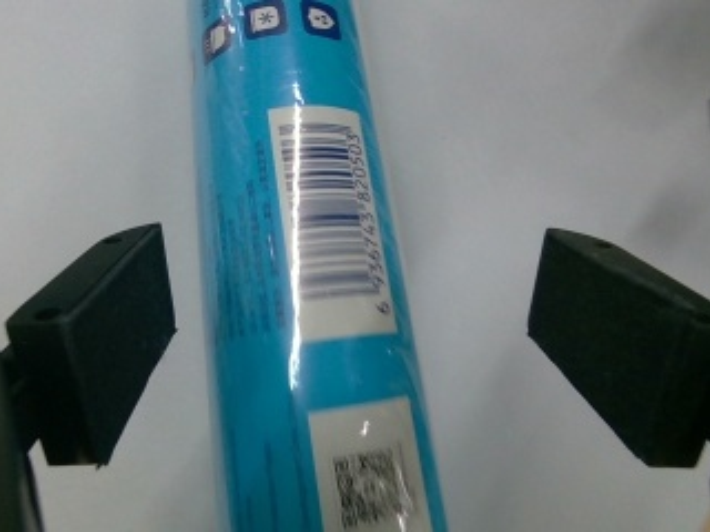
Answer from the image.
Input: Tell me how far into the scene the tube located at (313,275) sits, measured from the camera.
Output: 0.113 meters.
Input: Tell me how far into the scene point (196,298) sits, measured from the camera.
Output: 0.165 meters.
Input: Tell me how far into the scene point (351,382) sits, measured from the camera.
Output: 0.108 meters.
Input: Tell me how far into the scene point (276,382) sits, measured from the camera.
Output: 0.107 meters.
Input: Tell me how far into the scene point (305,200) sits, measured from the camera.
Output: 0.118 meters.
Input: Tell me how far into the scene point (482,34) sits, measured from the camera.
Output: 0.204 meters.
